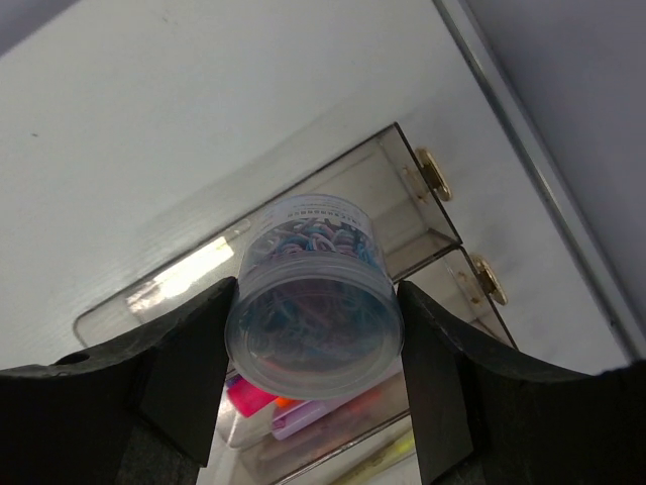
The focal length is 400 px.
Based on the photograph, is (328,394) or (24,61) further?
(24,61)

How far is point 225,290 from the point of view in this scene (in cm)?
13.2

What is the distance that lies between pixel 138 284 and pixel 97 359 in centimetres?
23.5

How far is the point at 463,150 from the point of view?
0.922 feet

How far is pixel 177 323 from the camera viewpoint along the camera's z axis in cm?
9.9

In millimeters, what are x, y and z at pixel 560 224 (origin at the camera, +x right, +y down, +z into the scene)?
(171, -12, 293)

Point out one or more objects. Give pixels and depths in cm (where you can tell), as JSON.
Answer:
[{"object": "clear three-part tray", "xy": [404, 152]}, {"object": "lilac marker", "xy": [308, 416], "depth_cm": 28.7}]

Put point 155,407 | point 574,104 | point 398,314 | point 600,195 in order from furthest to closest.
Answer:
point 600,195, point 574,104, point 398,314, point 155,407

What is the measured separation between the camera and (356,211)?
16.5 cm

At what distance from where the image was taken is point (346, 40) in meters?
0.27

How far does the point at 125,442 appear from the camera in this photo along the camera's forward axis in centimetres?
7.0

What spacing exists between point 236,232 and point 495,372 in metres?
0.24

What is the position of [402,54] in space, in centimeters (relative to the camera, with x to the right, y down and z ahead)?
(4.8, -12.7, 26.9)

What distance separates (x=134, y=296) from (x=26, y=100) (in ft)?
0.50

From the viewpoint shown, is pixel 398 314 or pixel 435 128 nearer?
pixel 398 314

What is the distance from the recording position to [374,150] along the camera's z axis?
27.8cm

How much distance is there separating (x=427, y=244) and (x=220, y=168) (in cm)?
15.8

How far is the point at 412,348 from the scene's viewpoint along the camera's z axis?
0.12 meters
